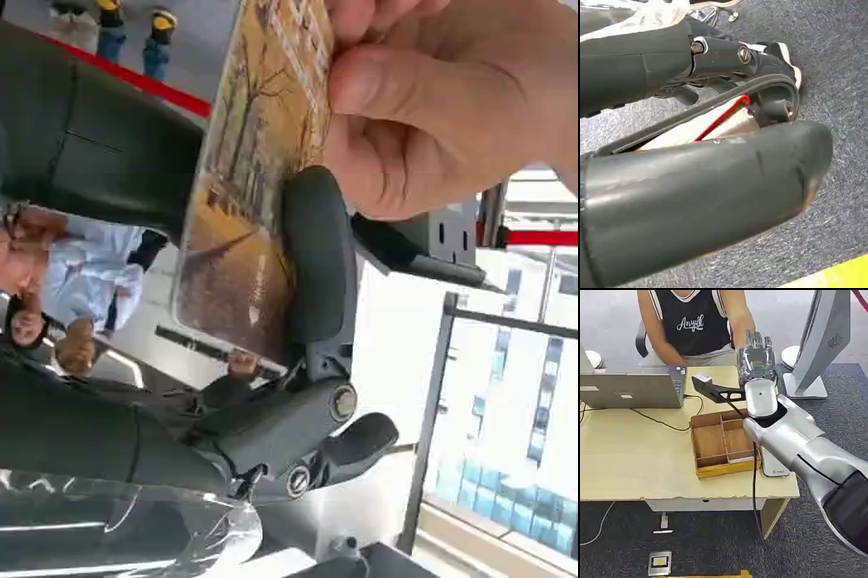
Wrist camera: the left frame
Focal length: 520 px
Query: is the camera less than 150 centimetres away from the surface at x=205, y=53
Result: no
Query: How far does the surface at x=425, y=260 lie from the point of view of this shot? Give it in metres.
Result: approx. 1.141 metres
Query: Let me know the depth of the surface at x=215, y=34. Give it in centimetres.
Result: approx. 252.4 centimetres
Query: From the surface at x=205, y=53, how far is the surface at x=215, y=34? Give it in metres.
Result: approx. 0.295 metres
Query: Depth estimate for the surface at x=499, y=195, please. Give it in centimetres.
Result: approx. 150.1 centimetres
